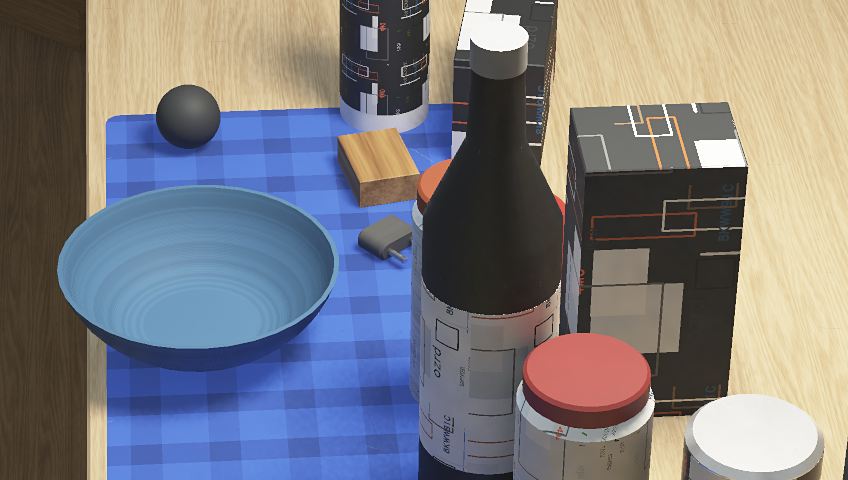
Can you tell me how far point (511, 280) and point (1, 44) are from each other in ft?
6.205

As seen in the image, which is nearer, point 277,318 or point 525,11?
point 277,318

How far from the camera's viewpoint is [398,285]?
74.27 inches

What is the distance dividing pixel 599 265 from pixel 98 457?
31.0 centimetres

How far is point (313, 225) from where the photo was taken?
6.090ft

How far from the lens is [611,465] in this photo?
160.0cm

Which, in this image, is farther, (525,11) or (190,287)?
(525,11)

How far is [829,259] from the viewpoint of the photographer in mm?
1917

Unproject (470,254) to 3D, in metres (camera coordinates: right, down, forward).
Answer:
(0.025, 0.008, 1.592)

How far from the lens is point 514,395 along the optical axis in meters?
1.645

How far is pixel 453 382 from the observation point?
5.394 ft

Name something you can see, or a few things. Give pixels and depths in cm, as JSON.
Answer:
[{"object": "jar", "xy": [584, 411], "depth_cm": 158.0}, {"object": "box", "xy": [657, 240], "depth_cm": 170.7}]

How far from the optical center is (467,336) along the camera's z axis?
63.86 inches

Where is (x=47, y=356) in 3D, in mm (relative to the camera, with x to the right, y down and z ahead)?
(-366, 113, 2931)

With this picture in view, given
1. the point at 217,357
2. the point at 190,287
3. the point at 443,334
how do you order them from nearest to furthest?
1. the point at 443,334
2. the point at 217,357
3. the point at 190,287

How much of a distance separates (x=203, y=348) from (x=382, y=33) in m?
0.321

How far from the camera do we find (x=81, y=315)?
1.775 metres

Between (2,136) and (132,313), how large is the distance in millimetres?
1432
